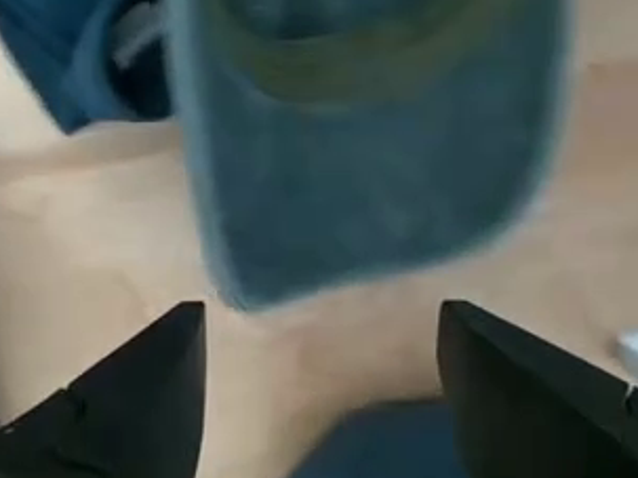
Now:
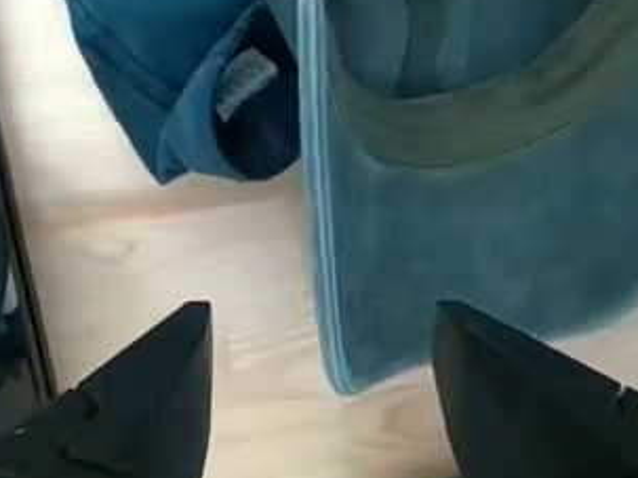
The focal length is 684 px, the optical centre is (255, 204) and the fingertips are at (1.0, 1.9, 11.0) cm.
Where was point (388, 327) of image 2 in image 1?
[286, 254]
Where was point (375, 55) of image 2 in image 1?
[257, 0]
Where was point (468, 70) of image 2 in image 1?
[346, 11]
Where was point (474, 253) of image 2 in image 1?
[362, 182]
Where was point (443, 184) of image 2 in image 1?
[328, 117]
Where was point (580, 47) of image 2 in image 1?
out of view
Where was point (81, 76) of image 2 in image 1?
out of view
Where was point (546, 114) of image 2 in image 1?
[418, 49]
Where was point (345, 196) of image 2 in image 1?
[234, 131]
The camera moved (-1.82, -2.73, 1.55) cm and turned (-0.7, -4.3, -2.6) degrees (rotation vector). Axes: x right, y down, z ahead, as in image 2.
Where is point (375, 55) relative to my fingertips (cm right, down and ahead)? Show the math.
In image 1: (257, 0)
Lens distortion: small
Without the rotation = (257, 0) rotated by (0.7, 4.3, 2.6) degrees = (318, -8)
Shift in y = -8 - 55 = -63 px
Pixels from centre = -8 - 204 = -212 px
Depth = (focal length · move down - pixels from centre · move ahead) / shift = (684 · (-2.73) - (-212) · 1.55) / (-63) = (-1867.32 - (-328.6)) / (-63) = -1538.72 / (-63) = 24.4 cm
Right of the camera = (x - centre x) · depth / focal length = (375 - 255) · 24.4 / 684 = 4.3 cm
Down from the camera = (y - centre y) · depth / focal length = (55 - 204) · 24.4 / 684 = -5.3 cm
Offset = (right, down, depth) - fingertips = (4.3, -5.3, 24.4) - (1.0, 1.9, 11.0) = (3.3, -7.2, 13.4) cm
Between the fingers? no
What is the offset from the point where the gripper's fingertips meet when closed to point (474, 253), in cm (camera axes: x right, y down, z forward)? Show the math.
In image 1: (362, 182)
Lens distortion: small
Without the rotation = (362, 182) rotated by (0.7, 4.3, 2.6) degrees = (416, 179)
Shift in y = 179 - 253 = -74 px
Pixels from centre = 179 - 204 = -25 px
Depth = (focal length · move down - pixels from centre · move ahead) / shift = (684 · (-2.73) - (-25) · 1.55) / (-74) = (-1867.32 - (-38.75)) / (-74) = -1828.57 / (-74) = 24.7 cm
Right of the camera = (x - centre x) · depth / focal length = (474 - 255) · 24.7 / 684 = 7.9 cm
Down from the camera = (y - centre y) · depth / focal length = (253 - 204) · 24.7 / 684 = 1.8 cm
Offset = (right, down, depth) - fingertips = (7.9, 1.8, 24.7) - (1.0, 1.9, 11.0) = (6.9, -0.1, 13.7) cm
Between the fingers? no
